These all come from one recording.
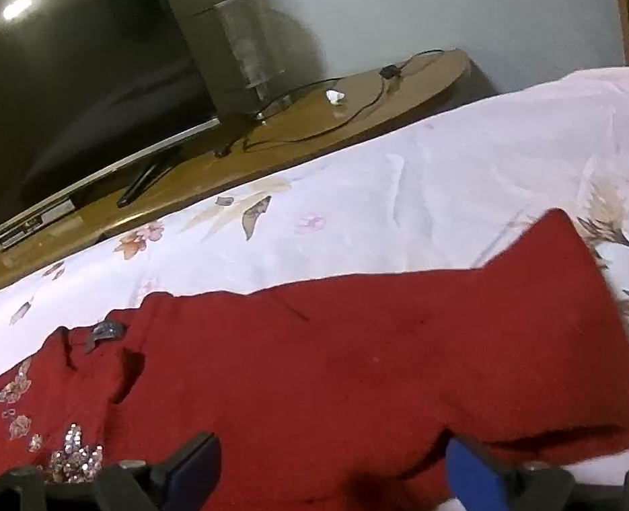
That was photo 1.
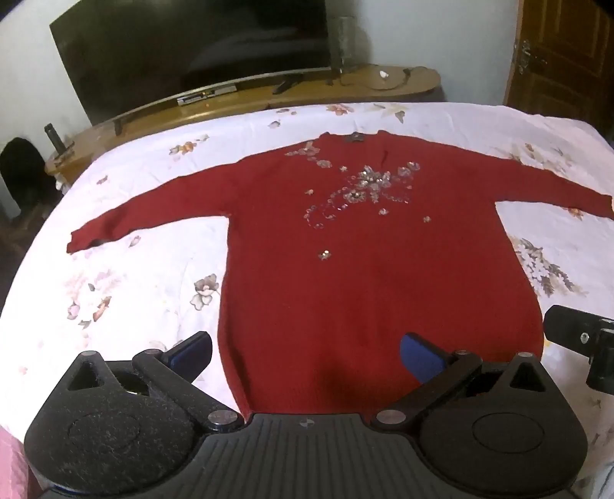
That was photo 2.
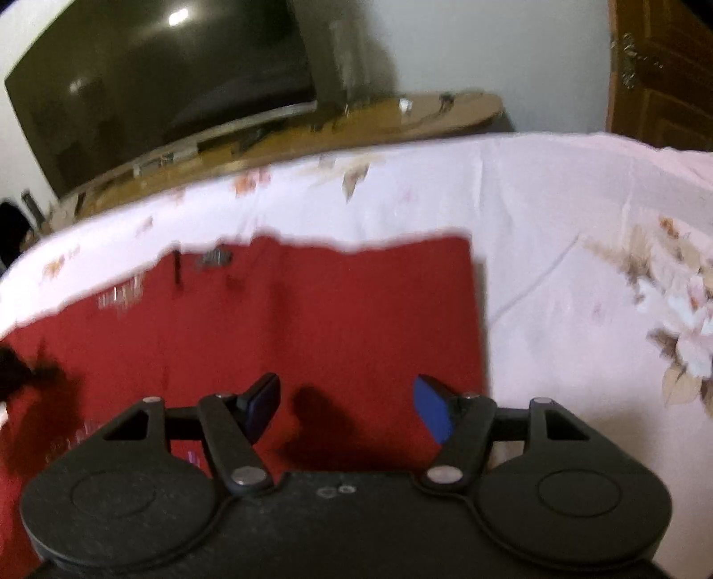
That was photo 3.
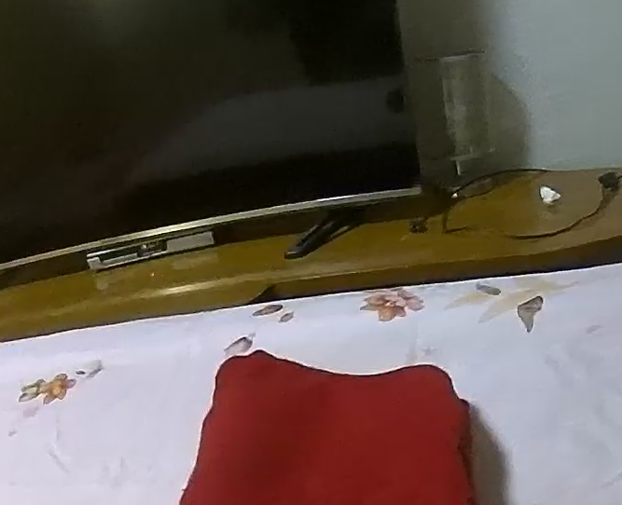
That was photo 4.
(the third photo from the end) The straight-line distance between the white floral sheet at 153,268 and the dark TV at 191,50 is 97.7 centimetres.
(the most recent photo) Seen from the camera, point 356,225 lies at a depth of 124.2 centimetres.
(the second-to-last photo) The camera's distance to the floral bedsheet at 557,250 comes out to 22.1 centimetres.
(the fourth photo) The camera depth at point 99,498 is 53.7 centimetres.
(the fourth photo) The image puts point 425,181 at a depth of 128.0 centimetres.
